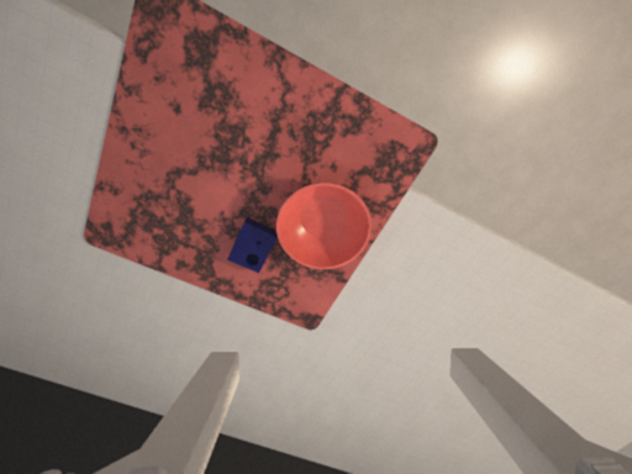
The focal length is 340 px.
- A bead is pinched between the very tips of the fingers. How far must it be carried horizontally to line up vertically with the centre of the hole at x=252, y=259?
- 7.0 inches
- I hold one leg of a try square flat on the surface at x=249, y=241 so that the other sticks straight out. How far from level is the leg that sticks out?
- 90°
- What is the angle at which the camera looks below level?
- 63°
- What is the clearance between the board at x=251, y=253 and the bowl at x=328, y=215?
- 0.5 inches
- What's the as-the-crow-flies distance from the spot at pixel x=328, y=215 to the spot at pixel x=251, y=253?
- 4.6 inches
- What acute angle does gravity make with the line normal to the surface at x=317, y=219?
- 0°
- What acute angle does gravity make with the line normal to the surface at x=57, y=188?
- 0°
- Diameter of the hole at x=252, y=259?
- 0.7 inches
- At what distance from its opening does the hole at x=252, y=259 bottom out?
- 0.5 inches
